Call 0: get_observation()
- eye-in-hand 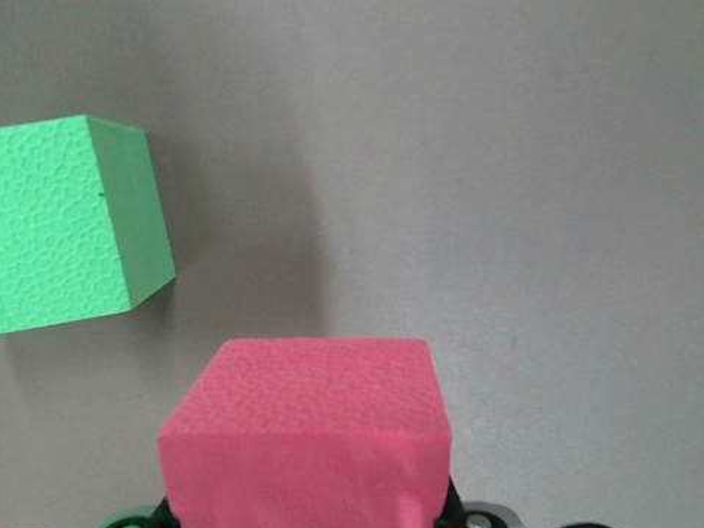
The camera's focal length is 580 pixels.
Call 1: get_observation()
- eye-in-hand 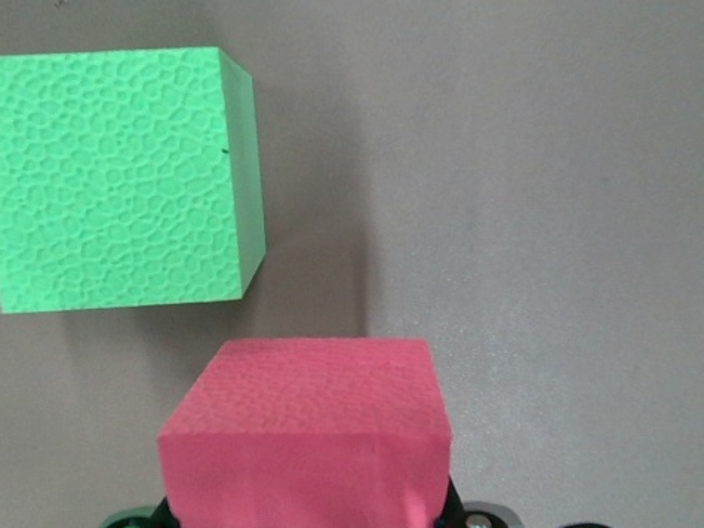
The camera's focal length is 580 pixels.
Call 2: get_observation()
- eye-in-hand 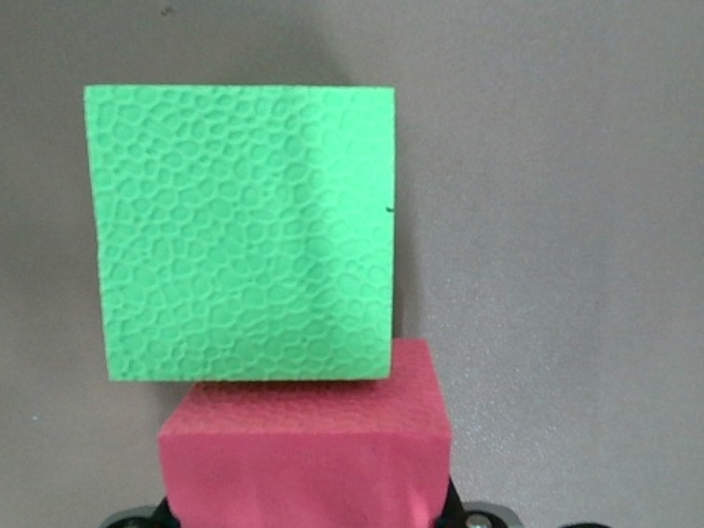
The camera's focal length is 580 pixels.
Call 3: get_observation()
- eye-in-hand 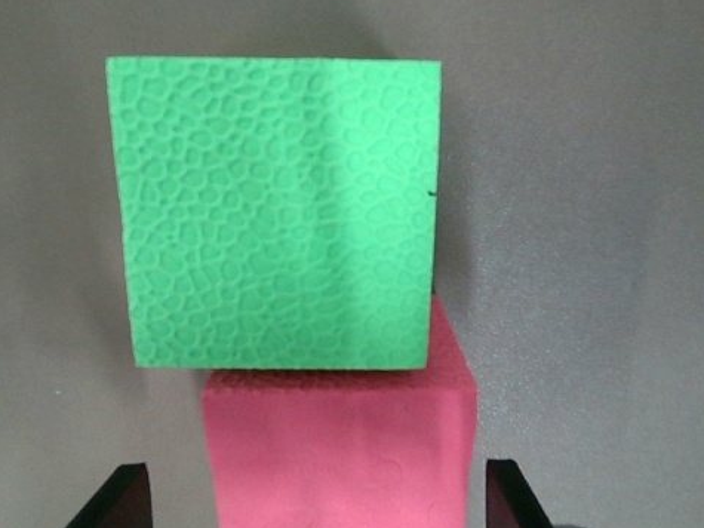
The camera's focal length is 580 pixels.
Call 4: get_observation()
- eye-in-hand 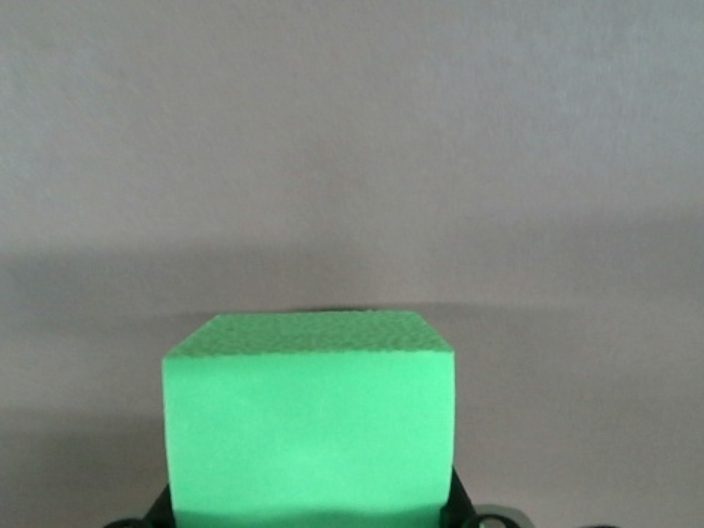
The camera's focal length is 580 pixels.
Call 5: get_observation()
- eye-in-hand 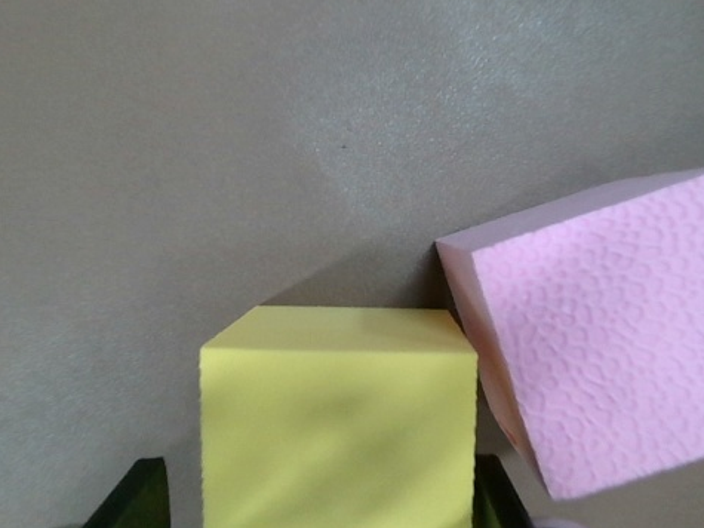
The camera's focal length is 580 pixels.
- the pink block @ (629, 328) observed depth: 123 mm
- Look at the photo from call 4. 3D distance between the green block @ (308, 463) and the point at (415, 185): 115 mm
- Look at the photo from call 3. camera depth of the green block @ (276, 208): 110 mm
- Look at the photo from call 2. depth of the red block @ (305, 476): 122 mm
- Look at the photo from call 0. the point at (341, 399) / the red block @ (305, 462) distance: 19 mm
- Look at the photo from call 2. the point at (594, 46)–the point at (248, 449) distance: 149 mm
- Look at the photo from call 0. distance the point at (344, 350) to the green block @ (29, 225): 102 mm
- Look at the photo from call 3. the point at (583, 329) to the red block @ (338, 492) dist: 100 mm
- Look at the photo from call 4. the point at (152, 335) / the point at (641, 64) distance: 200 mm
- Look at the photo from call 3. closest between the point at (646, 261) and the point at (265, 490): the point at (265, 490)
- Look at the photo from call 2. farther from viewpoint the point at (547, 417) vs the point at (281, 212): the point at (547, 417)
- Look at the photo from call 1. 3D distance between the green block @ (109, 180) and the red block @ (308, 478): 83 mm
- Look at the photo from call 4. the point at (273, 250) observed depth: 209 mm
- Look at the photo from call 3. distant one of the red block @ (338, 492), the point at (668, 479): the point at (668, 479)
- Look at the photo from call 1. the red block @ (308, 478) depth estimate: 116 mm
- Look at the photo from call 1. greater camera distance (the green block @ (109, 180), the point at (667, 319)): the point at (667, 319)
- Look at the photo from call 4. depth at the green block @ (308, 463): 118 mm
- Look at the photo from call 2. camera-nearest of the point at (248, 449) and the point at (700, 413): the point at (248, 449)
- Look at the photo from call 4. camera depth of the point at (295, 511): 118 mm
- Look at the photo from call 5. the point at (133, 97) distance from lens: 184 mm
